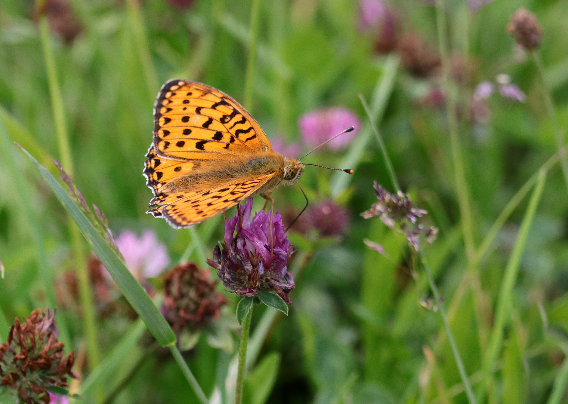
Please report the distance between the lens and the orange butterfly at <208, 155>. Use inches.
7.1 in.
